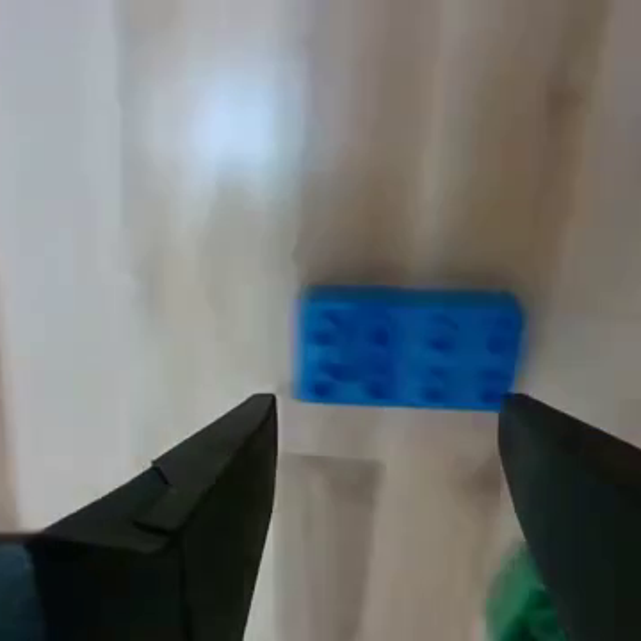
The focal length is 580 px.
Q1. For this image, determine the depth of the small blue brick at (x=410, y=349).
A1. 165 millimeters

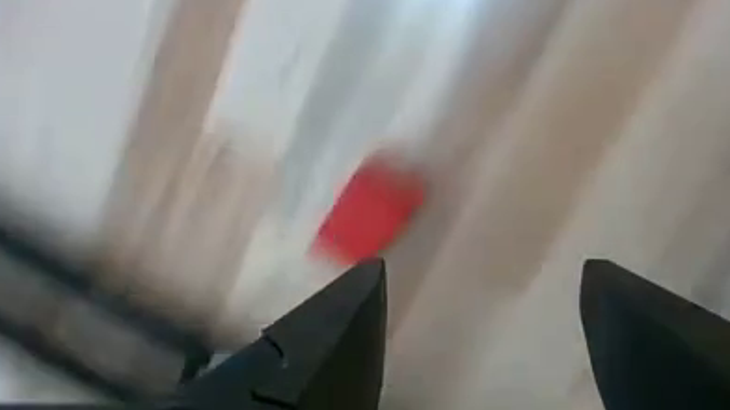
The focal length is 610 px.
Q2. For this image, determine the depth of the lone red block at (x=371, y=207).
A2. 276 millimeters

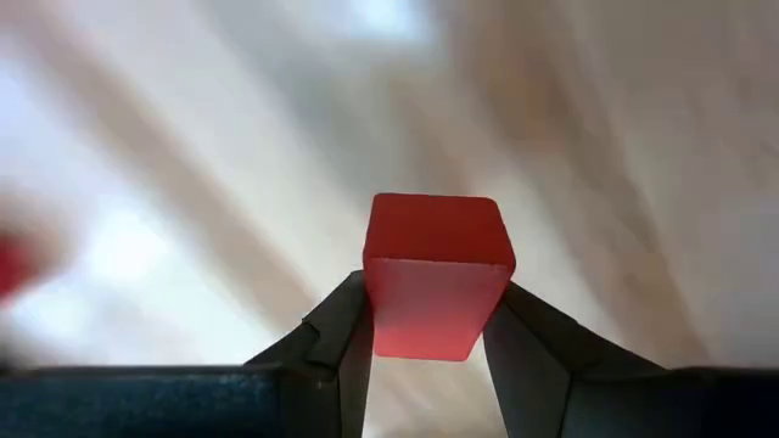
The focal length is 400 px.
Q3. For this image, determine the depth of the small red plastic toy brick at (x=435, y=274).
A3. 78 millimeters

